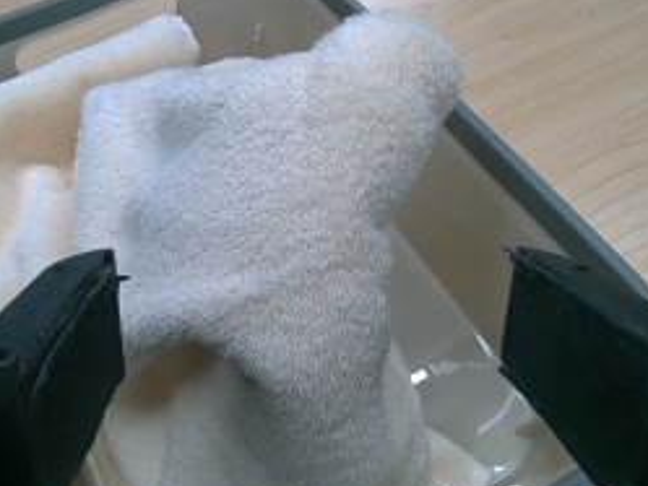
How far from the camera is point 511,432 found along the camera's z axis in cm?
23.3

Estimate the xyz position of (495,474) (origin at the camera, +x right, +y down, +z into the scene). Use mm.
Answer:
(65, 89, 223)

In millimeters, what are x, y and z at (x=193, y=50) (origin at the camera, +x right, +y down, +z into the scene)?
(-61, -90, 260)

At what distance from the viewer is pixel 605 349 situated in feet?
0.268

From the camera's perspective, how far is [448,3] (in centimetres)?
37.7

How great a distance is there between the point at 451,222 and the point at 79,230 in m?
0.145

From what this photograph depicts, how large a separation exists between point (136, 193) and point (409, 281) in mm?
150

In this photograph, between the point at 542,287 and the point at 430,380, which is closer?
the point at 542,287

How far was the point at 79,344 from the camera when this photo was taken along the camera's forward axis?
0.077 m

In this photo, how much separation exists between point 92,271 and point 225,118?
2.32 inches

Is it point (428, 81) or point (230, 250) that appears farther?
point (428, 81)

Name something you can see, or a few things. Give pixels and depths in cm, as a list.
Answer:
- bin (540, 217): 19.3 cm
- towels (264, 237): 12.0 cm

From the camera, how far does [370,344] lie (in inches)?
4.97

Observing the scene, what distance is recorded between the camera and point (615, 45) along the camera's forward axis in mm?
355

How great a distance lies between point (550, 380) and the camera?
0.307ft

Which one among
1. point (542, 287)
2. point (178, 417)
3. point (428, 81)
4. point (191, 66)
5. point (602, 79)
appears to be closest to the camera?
point (542, 287)

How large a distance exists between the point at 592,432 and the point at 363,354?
0.050 meters

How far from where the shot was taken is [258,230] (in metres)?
0.120
